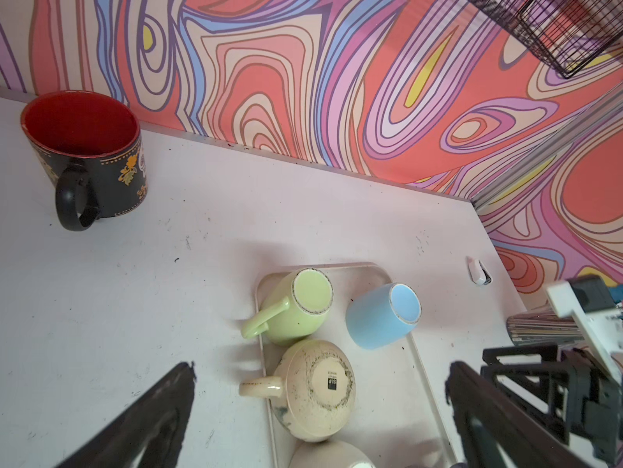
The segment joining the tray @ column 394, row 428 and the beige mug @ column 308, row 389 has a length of 198 millimetres.
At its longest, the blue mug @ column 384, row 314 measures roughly 119 millimetres.
